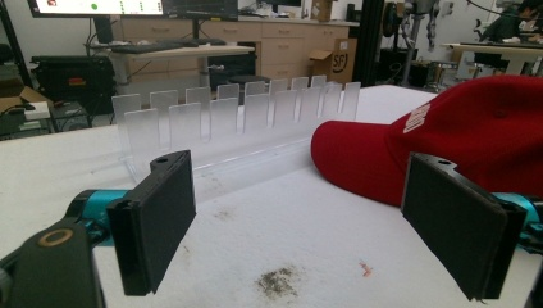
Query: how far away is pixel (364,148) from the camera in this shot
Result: 245 mm
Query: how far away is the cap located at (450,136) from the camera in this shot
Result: 209 mm
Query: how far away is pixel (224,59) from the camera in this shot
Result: 2521 mm
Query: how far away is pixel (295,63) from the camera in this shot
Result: 3194 mm
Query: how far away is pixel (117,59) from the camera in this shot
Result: 1584 mm
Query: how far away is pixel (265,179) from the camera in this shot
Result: 269 mm
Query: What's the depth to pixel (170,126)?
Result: 246 mm
